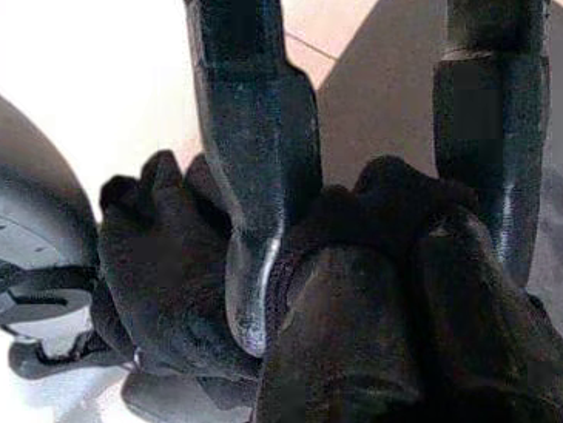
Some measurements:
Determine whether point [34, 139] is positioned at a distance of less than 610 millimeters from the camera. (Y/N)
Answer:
Y
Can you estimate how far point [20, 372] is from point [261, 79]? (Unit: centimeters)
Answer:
About 72.4 centimeters
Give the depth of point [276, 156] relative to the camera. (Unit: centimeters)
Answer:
About 10.9 centimeters
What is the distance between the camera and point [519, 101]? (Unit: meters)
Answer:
About 0.121 meters
